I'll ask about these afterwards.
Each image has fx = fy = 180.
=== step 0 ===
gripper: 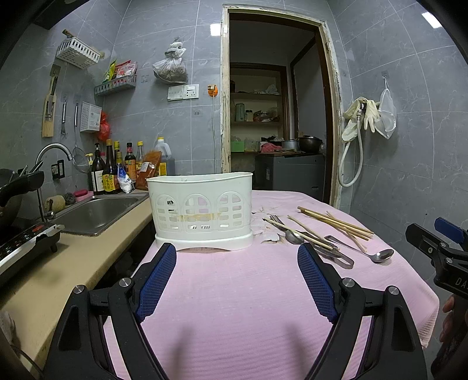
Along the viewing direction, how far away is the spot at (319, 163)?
138.1 cm
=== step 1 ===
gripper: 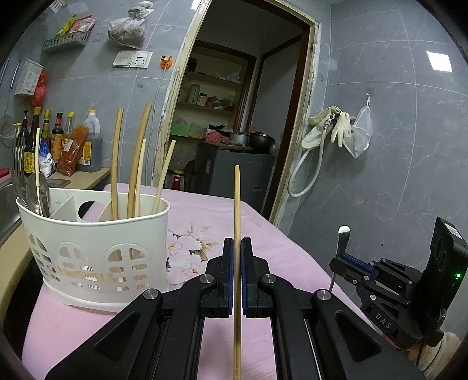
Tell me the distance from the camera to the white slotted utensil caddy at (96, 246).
11.0 cm
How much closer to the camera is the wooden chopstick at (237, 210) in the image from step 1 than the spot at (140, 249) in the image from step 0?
23.3 cm
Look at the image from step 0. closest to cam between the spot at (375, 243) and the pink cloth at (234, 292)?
The pink cloth at (234, 292)
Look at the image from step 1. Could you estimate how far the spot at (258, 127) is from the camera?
169.9 cm
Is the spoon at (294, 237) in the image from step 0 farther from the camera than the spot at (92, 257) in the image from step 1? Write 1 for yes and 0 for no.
1
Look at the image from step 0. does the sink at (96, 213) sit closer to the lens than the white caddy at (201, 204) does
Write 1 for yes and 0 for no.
0
